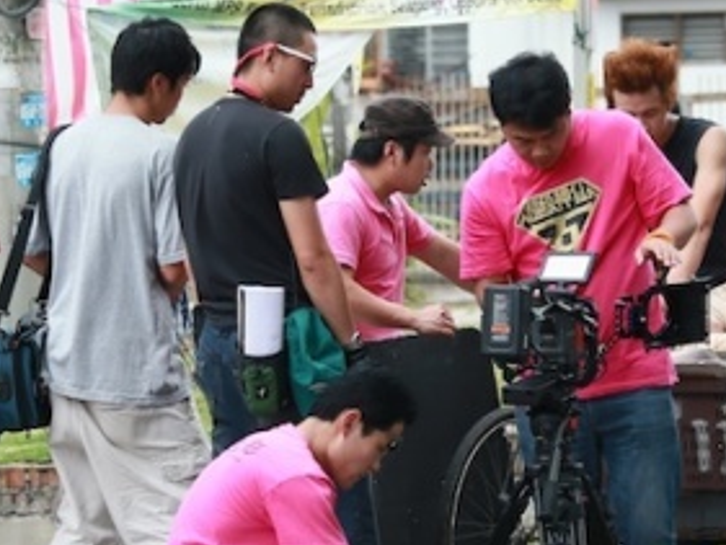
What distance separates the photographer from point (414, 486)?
1481 centimetres

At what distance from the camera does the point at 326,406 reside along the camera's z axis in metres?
12.4

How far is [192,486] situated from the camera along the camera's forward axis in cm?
1348

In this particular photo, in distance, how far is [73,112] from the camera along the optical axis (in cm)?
3014

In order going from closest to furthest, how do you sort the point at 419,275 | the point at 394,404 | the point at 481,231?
the point at 394,404 < the point at 481,231 < the point at 419,275

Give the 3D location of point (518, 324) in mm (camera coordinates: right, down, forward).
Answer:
(418, 139, 13266)

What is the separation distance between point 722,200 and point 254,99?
2.18m

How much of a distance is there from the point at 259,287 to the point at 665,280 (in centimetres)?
116

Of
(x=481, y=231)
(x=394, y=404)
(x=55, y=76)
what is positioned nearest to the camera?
(x=394, y=404)

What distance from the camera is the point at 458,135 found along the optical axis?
4555 cm

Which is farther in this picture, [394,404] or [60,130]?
[60,130]

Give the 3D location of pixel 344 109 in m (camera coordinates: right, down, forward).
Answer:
(-0.17, -1.50, 45.28)

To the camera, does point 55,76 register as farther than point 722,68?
No

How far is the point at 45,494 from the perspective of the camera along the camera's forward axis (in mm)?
19359

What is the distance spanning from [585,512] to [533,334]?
1.76ft

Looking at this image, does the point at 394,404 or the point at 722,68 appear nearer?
the point at 394,404

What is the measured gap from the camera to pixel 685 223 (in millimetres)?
14489

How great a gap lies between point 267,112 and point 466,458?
1.30 m

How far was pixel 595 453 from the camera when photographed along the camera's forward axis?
14406mm

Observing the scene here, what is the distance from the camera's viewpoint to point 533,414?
13.4 metres

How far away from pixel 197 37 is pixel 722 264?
9410mm

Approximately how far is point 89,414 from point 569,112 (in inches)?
67.3

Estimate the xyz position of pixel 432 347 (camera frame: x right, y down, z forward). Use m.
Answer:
(0.21, 0.23, 14.95)
